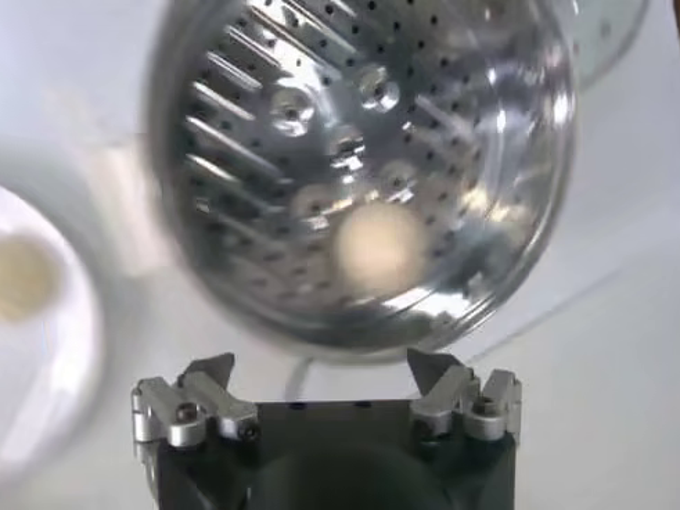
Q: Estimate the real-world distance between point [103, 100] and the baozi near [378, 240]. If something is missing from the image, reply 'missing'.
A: About 31.2 cm
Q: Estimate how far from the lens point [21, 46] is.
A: About 41.1 cm
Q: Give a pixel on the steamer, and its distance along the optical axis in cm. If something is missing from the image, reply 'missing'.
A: [281, 222], 35.6 cm
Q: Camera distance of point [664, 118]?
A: About 65.1 cm
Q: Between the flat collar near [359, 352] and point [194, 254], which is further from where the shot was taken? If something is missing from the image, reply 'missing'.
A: missing
